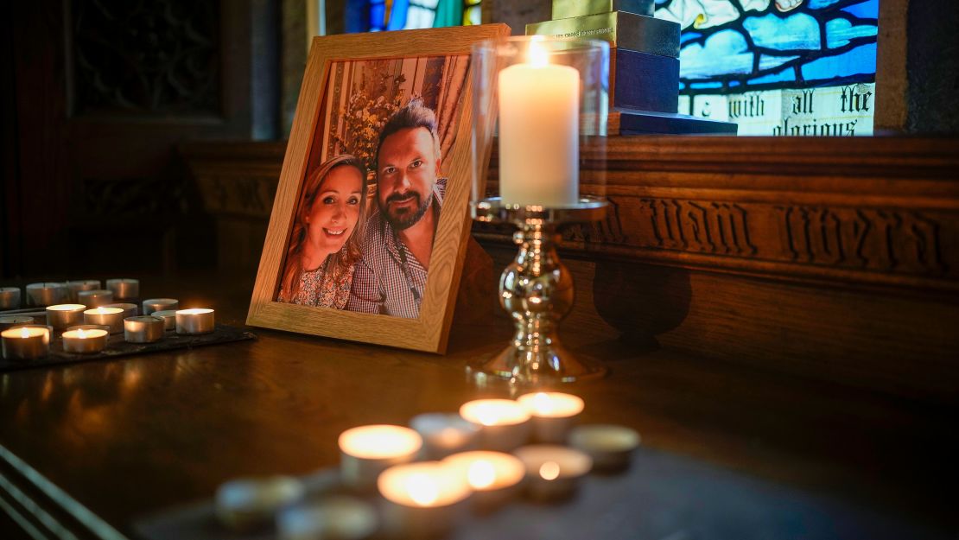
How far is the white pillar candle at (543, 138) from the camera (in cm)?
102.7
